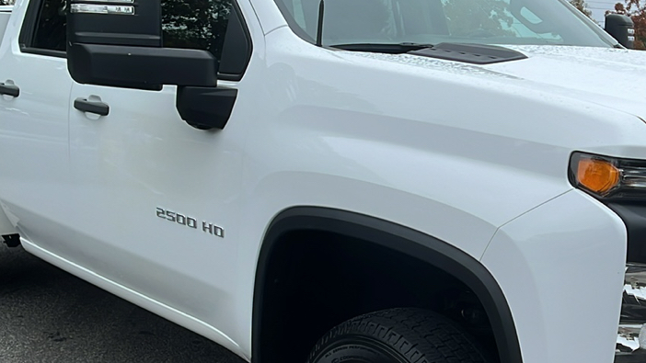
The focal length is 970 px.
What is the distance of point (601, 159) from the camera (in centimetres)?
206

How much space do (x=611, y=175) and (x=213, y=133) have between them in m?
1.52

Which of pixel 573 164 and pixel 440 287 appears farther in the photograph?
pixel 440 287

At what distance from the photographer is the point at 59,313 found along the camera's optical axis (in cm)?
557

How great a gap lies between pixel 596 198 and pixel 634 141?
5.7 inches

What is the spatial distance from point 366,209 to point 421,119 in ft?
0.95

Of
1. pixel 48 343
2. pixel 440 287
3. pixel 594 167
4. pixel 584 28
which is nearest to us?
pixel 594 167

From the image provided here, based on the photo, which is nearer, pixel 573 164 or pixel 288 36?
pixel 573 164

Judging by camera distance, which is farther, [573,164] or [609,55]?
[609,55]

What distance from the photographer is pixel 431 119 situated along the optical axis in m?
2.43

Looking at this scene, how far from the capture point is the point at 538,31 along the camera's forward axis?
11.8ft

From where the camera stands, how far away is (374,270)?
122 inches

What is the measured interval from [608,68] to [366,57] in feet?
2.24

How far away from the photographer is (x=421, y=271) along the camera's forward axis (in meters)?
2.81

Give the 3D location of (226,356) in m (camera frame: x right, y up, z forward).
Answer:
(-0.47, -0.87, 4.82)

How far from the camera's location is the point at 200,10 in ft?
11.4

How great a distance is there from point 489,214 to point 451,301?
2.01ft

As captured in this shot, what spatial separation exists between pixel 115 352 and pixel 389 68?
112 inches

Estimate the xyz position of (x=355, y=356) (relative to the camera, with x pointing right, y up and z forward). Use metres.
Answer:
(0.09, -0.48, 2.62)

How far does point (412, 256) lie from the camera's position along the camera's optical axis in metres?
2.49

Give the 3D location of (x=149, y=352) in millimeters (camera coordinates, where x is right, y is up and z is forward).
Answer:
(-852, -851, 4879)

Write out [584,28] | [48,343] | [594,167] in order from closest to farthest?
[594,167], [584,28], [48,343]

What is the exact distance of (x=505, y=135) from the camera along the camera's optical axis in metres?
2.24
